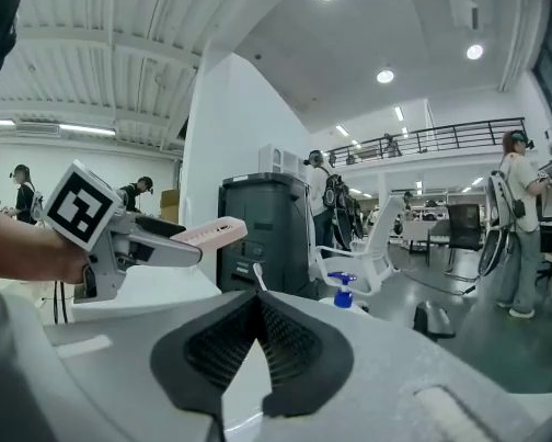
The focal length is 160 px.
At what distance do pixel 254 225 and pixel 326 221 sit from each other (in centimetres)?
94.2

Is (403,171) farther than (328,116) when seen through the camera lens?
No

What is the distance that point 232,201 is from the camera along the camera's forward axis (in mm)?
1108

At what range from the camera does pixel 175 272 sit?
0.654 meters

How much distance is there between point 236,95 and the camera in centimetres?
208.7

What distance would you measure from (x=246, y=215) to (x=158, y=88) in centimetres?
243.9

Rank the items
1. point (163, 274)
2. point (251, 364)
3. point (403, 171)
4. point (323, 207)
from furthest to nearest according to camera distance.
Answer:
1. point (403, 171)
2. point (323, 207)
3. point (163, 274)
4. point (251, 364)

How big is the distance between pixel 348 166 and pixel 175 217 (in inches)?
225.22

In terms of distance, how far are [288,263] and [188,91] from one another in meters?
2.296

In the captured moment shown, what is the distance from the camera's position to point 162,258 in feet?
0.557

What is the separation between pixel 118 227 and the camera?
0.140 metres

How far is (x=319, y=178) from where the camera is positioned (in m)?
1.777

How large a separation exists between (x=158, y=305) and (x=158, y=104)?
314.0 cm

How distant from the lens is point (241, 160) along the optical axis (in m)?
2.240

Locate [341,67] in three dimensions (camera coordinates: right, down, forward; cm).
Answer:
(209.8, -454.9, 374.5)

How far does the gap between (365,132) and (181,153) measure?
21.608ft

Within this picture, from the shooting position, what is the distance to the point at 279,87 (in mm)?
4820

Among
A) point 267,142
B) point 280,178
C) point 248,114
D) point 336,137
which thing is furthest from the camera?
point 336,137

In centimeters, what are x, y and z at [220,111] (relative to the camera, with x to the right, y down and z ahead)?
(-41.8, -85.8, 109.6)

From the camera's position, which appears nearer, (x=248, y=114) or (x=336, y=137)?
(x=248, y=114)

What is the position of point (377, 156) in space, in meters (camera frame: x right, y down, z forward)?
(3.638, -2.233, 5.252)

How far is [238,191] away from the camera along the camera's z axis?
1.080 metres

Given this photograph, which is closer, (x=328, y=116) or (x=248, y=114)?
(x=248, y=114)
